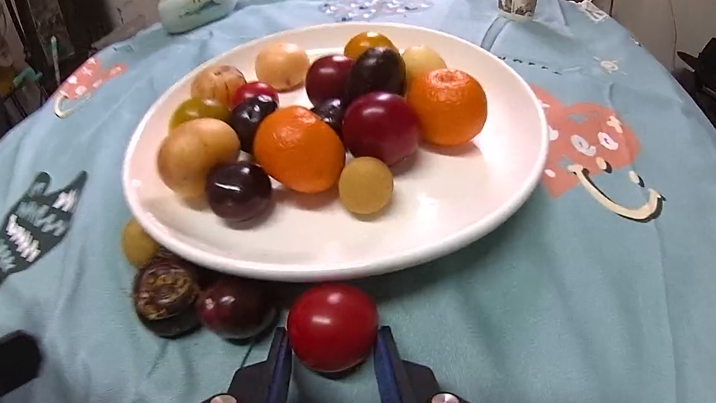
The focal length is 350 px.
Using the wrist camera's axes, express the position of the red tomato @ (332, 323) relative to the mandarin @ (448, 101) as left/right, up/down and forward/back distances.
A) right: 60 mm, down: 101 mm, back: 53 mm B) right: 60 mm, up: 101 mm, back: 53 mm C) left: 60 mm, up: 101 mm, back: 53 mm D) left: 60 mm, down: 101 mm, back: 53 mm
D) left: 60 mm, down: 101 mm, back: 53 mm
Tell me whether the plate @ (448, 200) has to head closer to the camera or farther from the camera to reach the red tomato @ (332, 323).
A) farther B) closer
B) closer
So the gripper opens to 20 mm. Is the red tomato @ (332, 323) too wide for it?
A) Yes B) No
A) Yes
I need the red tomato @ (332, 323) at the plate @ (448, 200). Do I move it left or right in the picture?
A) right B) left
A) right
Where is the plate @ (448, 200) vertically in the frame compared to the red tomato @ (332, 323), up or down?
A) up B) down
A) up
